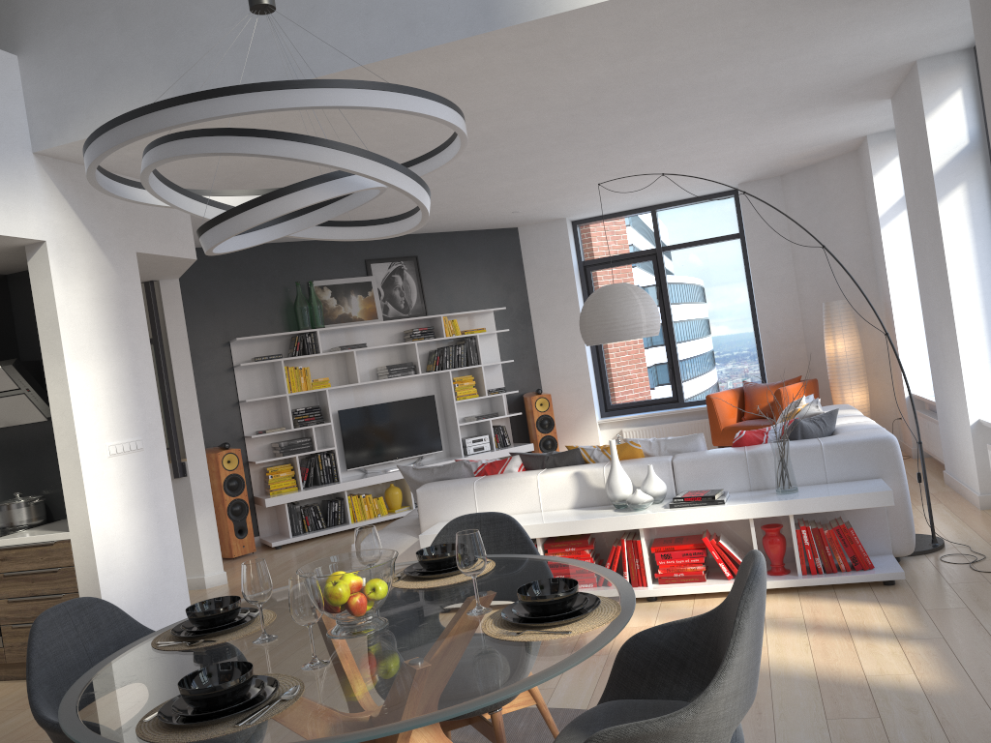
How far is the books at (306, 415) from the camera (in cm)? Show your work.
Edges: (293, 416), (321, 413)
Physical size: about 28.8 cm
Size in pixels = sqrt((321 - 293)^2 + (416 - 413)^2) = 28 px
Focal length: about 860 px
Distance from the camera = focal length * physical size / size in pixels = 860 * 28.8 / 28 = 884.6 cm
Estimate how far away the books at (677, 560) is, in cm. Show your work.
Edges: (654, 558), (707, 555)
Physical size: about 29.6 cm
Size in pixels = sqrt((707 - 654)^2 + (558 - 555)^2) = 53 px
Distance from the camera = focal length * physical size / size in pixels = 860 * 29.6 / 53 = 480.3 cm
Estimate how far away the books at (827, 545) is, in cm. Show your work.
Edges: (818, 522), (836, 572)
Physical size: about 28.2 cm
Size in pixels = sqrt((836 - 818)^2 + (572 - 522)^2) = 53 px
Distance from the camera = focal length * physical size / size in pixels = 860 * 28.2 / 53 = 457.6 cm
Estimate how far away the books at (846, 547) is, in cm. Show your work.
Edges: (831, 520), (858, 570)
Physical size: about 30.5 cm
Size in pixels = sqrt((858 - 831)^2 + (570 - 520)^2) = 57 px
Distance from the camera = focal length * physical size / size in pixels = 860 * 30.5 / 57 = 460.2 cm
